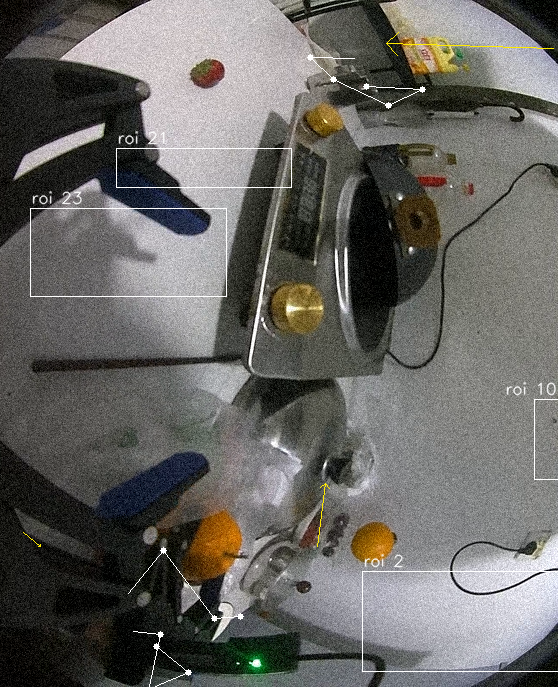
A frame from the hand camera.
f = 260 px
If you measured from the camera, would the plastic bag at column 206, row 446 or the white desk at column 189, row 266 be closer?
plastic bag
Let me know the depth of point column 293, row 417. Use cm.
29.7
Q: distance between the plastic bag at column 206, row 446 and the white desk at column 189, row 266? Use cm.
14.6
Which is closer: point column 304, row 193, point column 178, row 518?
point column 178, row 518
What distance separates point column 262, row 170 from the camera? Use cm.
26.3
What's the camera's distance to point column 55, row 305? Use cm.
12.2
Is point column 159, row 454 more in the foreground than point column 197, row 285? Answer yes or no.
Yes.
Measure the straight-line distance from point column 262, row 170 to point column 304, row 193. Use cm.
9.1
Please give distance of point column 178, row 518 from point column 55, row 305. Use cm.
15.6
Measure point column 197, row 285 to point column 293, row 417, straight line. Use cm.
18.0
